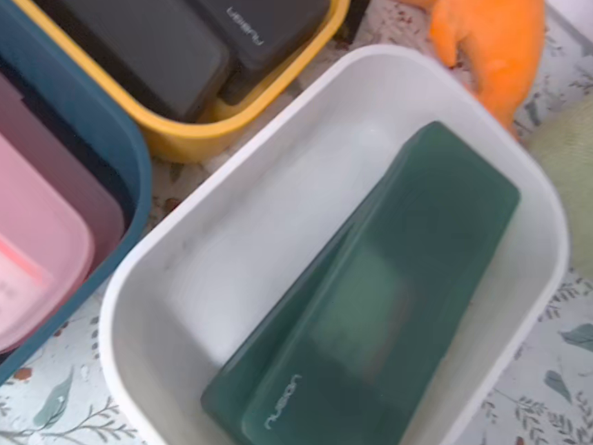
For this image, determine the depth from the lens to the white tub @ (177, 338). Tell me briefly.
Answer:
That's 0.256 meters.
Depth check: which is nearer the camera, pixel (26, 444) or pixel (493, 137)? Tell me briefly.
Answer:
Pixel (26, 444), it seems.
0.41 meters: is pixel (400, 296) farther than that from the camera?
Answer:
no
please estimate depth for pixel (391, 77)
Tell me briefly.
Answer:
Around 0.298 meters.
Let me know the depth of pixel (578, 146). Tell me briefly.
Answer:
About 0.328 meters from the camera.
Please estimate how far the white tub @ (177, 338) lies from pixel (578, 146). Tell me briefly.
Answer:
Approximately 0.275 meters.
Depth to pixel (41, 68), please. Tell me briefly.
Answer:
Pixel (41, 68) sits about 0.233 meters away.
